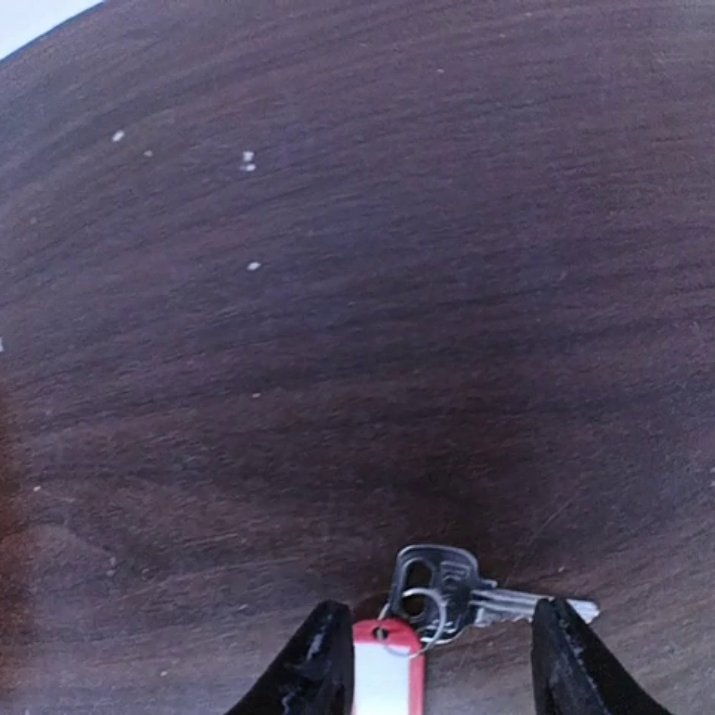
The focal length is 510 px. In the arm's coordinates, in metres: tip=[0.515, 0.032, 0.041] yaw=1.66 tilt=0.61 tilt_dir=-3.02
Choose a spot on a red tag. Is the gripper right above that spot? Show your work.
Red tag: at (389, 662)
Spot straight below the gripper: (445, 591)
Gap right in the picture ≈ -0.015 m
Gap up in the picture ≈ -0.021 m
Picture right, in the arm's axes = (cos(yaw), sin(yaw)) = (cos(1.66), sin(1.66)) = (-0.089, 0.996)
Picture up, in the arm's axes = (-sin(yaw), cos(yaw)) = (-0.996, -0.089)
Move = gap right × picture right + gap up × picture up = -0.015 × (-0.089, 0.996) + (-0.021) × (-0.996, -0.089) = (0.022, -0.013) m
New position = tip + move = (0.515, 0.032) + (0.022, -0.013) = (0.537, 0.019) m
Distance to move = √(0.022² + (-0.013)²) = 0.026 m
Lined up (within 0.02 m)? 0.026 ≥ 0.02, so no
